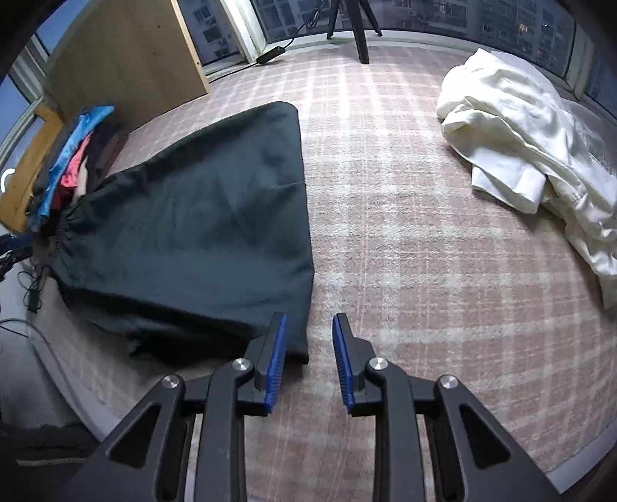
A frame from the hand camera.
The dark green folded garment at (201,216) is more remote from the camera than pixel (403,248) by 1.3 inches.
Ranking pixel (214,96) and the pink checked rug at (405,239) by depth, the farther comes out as pixel (214,96).
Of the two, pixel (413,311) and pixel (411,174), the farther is pixel (411,174).
